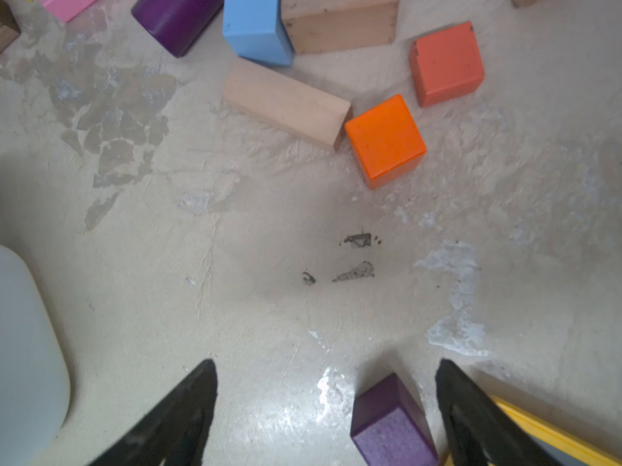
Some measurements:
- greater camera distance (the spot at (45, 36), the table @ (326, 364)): The spot at (45, 36)
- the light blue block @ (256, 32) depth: 13.9 centimetres
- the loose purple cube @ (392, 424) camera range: 11.7 centimetres
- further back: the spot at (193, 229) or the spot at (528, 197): The spot at (193, 229)
